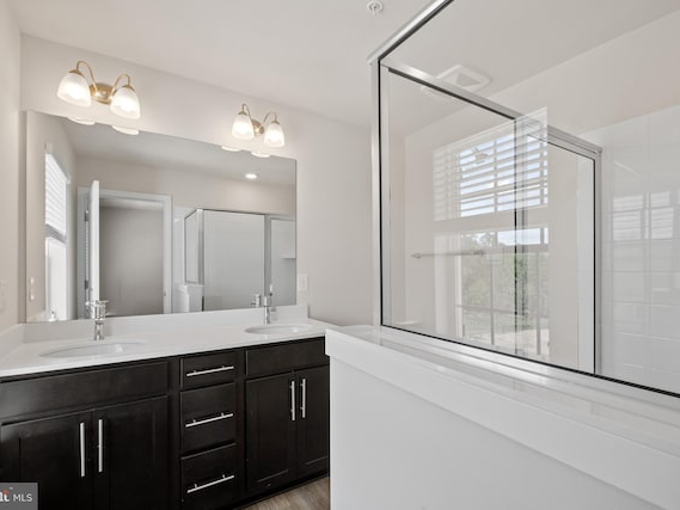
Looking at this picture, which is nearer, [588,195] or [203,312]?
[588,195]

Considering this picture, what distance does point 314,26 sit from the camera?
5.71 feet

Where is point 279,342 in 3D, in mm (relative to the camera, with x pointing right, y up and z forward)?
(-331, -475, 1966)

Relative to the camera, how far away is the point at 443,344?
0.80 metres

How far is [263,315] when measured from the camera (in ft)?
7.89

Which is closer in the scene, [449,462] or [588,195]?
[449,462]

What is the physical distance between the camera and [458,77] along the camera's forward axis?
1.15 metres

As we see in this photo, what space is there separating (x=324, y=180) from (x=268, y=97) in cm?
69

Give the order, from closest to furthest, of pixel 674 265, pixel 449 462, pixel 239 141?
pixel 449 462
pixel 674 265
pixel 239 141

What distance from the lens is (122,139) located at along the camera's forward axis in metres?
2.01

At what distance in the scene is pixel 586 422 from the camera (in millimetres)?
446

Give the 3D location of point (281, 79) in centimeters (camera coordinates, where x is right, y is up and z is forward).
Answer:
(-36, 107, 221)

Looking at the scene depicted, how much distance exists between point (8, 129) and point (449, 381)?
207cm

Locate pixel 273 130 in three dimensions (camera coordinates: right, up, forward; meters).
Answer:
(-0.45, 0.83, 2.41)

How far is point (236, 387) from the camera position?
1.84 metres

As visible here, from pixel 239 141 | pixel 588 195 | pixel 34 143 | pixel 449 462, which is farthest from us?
pixel 239 141

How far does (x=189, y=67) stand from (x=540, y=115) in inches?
75.7

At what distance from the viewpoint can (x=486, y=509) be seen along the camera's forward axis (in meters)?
0.59

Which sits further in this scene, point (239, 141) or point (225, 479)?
point (239, 141)

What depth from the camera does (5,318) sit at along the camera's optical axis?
5.04 ft

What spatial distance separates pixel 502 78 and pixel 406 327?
29.8 inches

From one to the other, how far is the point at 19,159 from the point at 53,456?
53.4 inches

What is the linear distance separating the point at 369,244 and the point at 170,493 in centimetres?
199
